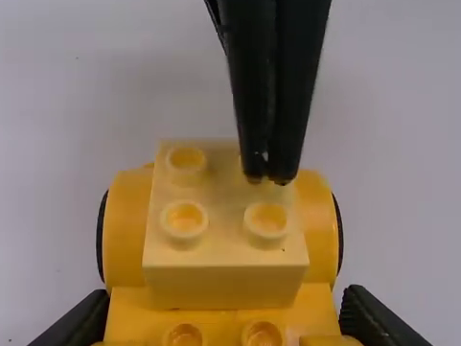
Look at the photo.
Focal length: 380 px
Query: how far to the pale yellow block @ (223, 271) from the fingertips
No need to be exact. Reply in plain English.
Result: The fingertips are 3cm from the pale yellow block @ (223, 271).
